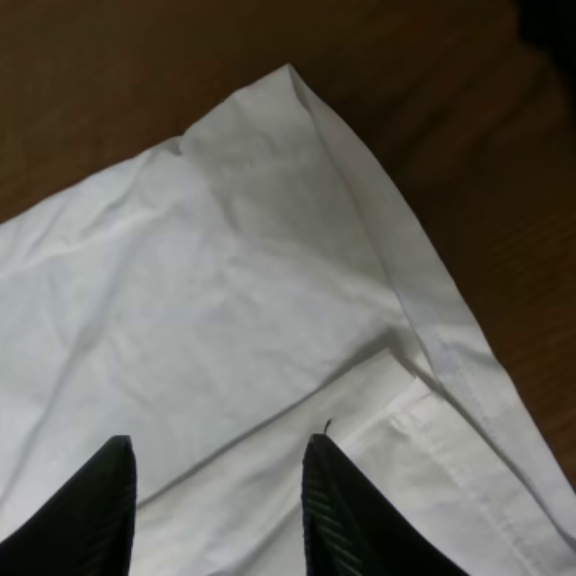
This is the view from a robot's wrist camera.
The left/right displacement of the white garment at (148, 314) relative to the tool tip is 3.8 cm to the left.
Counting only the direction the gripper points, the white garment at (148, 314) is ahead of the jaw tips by 16.8 cm.
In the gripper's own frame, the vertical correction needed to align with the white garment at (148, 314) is 5.5 cm down.
